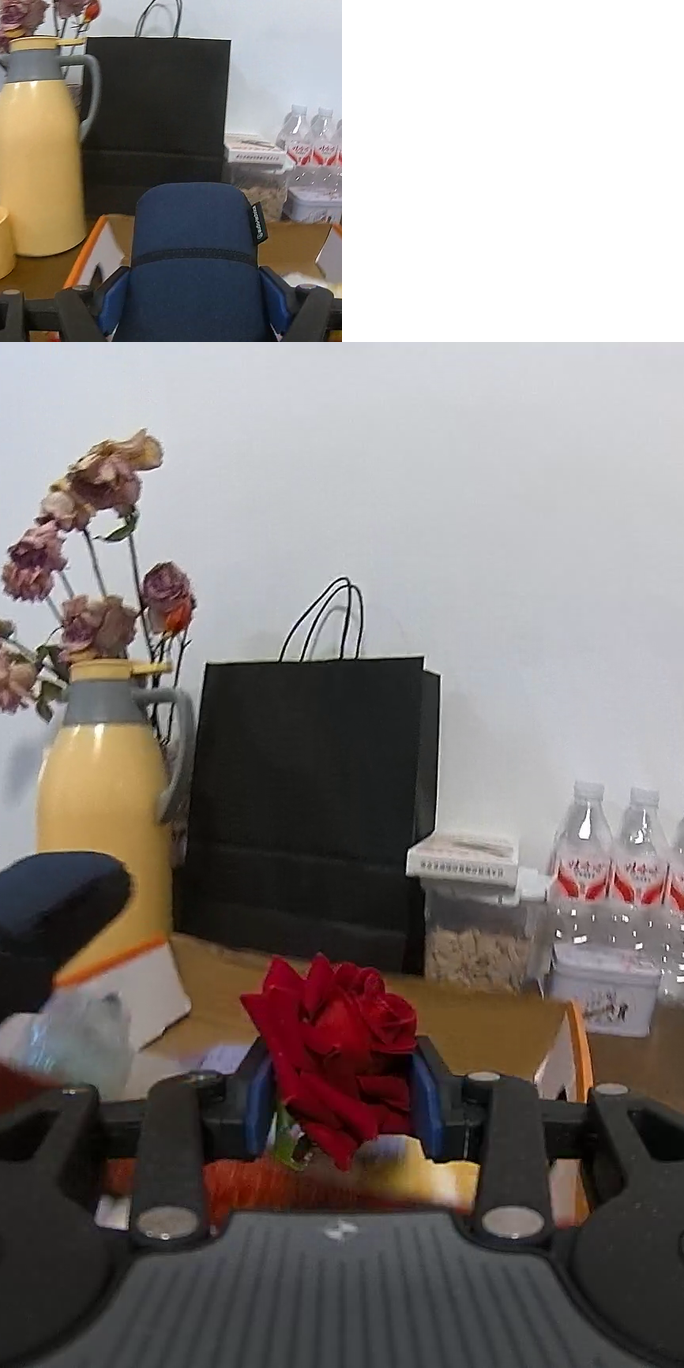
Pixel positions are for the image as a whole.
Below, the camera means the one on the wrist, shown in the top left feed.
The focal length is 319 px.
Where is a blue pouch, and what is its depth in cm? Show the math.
Pixel: (195, 272)
Endpoints: (128, 273), (259, 270)
Size in pixels = √((259 - 128)² + (273 - 270)²) = 131 px
Physical size ≈ 5.8 cm
Distance from the camera = focal length × physical size / size in pixels = 319 × 5.8 / 131 = 14.1 cm
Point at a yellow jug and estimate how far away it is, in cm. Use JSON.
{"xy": [38, 165], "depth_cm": 39.0}
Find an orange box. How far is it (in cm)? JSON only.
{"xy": [89, 246], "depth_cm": 33.1}
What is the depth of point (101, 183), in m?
0.555
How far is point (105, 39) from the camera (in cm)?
48.7
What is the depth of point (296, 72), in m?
0.614
